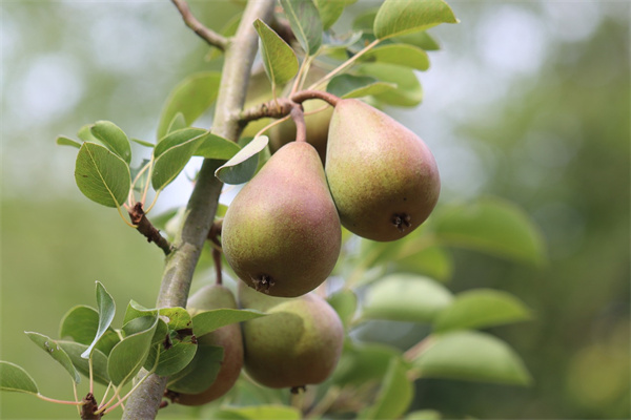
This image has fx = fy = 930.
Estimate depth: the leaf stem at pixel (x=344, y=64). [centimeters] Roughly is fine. Around 56 cm.
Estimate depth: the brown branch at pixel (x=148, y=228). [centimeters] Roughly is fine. Around 49 cm.
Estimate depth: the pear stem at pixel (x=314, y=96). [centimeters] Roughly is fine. Around 51 cm.
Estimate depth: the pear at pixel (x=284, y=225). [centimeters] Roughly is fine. Around 45 cm.
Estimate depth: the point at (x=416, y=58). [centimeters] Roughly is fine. Around 59 cm.
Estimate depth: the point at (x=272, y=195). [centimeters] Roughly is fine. Around 46 cm.
